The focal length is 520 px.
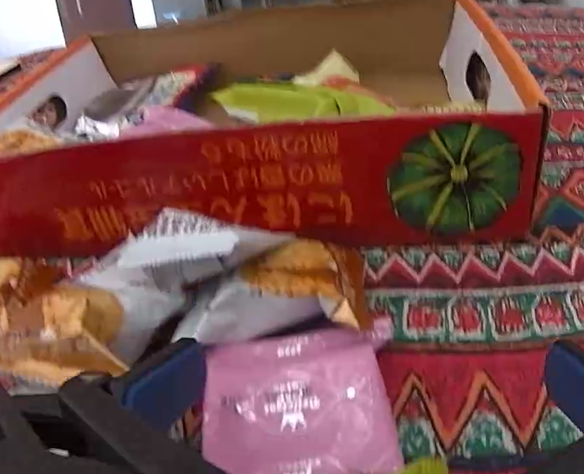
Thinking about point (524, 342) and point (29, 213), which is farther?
point (29, 213)

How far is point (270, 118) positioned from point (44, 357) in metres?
0.191

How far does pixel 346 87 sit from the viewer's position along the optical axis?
0.339 meters

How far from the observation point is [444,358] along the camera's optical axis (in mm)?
187

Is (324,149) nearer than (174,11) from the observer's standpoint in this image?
Yes

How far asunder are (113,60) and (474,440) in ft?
1.372

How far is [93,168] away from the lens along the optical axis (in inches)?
9.02

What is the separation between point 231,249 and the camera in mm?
180

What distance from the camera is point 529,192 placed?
212mm

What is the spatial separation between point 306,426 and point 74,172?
0.524 ft

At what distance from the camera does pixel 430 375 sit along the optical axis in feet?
0.596

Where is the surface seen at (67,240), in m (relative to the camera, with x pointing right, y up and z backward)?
(-0.122, -0.002, -0.263)

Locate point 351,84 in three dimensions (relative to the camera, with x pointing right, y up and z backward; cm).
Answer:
(3.9, 10.3, -34.0)

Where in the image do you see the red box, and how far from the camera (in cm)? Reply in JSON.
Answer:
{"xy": [250, 192], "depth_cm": 22.8}

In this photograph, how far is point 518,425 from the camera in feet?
0.515

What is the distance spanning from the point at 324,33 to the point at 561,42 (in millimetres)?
255

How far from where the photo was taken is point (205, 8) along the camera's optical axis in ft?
10.936

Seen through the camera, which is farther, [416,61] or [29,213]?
[416,61]
